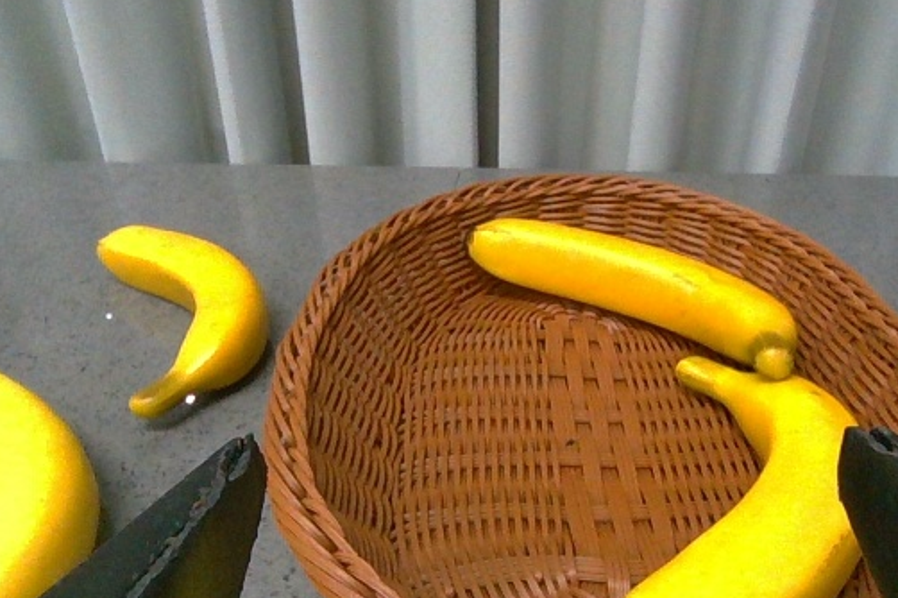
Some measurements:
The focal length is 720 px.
Turned upside down by a half turn, would the image show the yellow banana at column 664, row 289 in its left half? -> yes
Is the yellow banana most distant from the right or left edge of the photo? -> left
